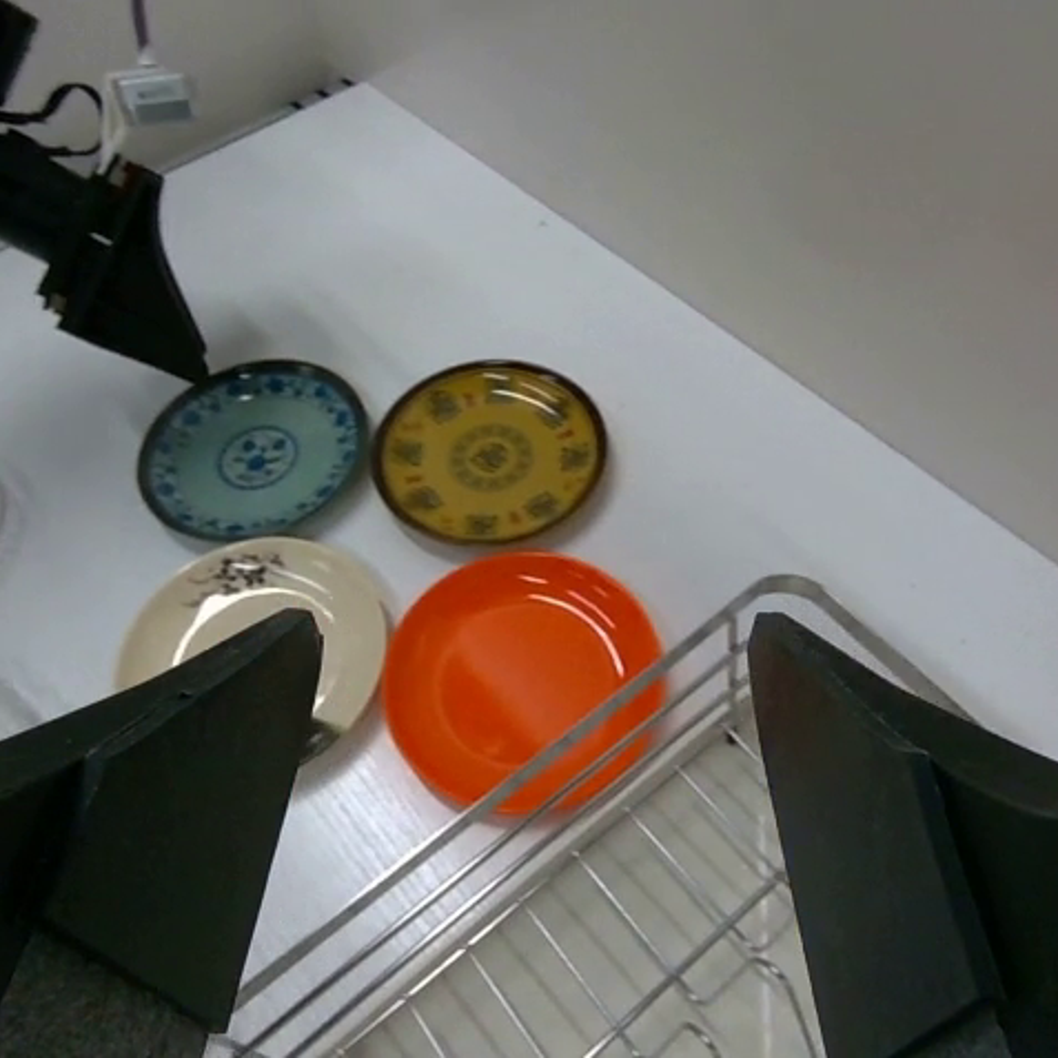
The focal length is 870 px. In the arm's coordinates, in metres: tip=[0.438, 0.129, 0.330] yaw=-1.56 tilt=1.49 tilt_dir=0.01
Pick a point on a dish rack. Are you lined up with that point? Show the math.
Dish rack: pixel (622, 926)
Going straight down, the gripper lands at: (573, 945)
Offset right in the image ≈ 0.022 m
Offset up in the image ≈ 0.008 m
Image right, in the arm's axes = (cos(yaw), sin(yaw)) = (cos(-1.56), sin(-1.56)) = (0.011, -1.000)
Image up, in the arm's axes = (-sin(yaw), cos(yaw)) = (1.000, 0.011)
Move = offset right * image right + offset up * image up = 0.022 * (0.011, -1.000) + 0.008 * (1.000, 0.011) = (0.008, -0.022) m
Goal = tip + move = (0.438, 0.129) + (0.008, -0.022) = (0.446, 0.107) m
Length of the move = sqrt(0.008^2 + (-0.022)^2) = 0.023 m
Lined up (within 0.02 m)? 0.023 >= 0.02, so no
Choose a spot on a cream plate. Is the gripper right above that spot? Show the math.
Cream plate: pixel (242, 582)
Going straight down, the gripper lands at: (573, 945)
Offset right in the image ≈ -0.199 m
Offset up in the image ≈ 0.203 m
Image right, in the arm's axes = (cos(yaw), sin(yaw)) = (cos(-1.56), sin(-1.56)) = (0.011, -1.000)
Image up, in the arm's axes = (-sin(yaw), cos(yaw)) = (1.000, 0.011)
Move = offset right * image right + offset up * image up = -0.199 * (0.011, -1.000) + 0.203 * (1.000, 0.011) = (0.201, 0.201) m
Goal = tip + move = (0.438, 0.129) + (0.201, 0.201) = (0.639, 0.330) m
Length of the move = sqrt(0.201^2 + 0.201^2) = 0.284 m
Lined up (within 0.02 m)? 0.284 >= 0.02, so no
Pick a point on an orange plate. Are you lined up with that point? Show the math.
Orange plate: pixel (524, 637)
Going straight down, the gripper lands at: (573, 945)
Offset right in the image ≈ -0.027 m
Offset up in the image ≈ 0.161 m
Image right, in the arm's axes = (cos(yaw), sin(yaw)) = (cos(-1.56), sin(-1.56)) = (0.011, -1.000)
Image up, in the arm's axes = (-sin(yaw), cos(yaw)) = (1.000, 0.011)
Move = offset right * image right + offset up * image up = -0.027 * (0.011, -1.000) + 0.161 * (1.000, 0.011) = (0.161, 0.029) m
Goal = tip + move = (0.438, 0.129) + (0.161, 0.029) = (0.599, 0.158) m
Length of the move = sqrt(0.161^2 + 0.029^2) = 0.164 m
Lined up (within 0.02 m)? 0.164 >= 0.02, so no
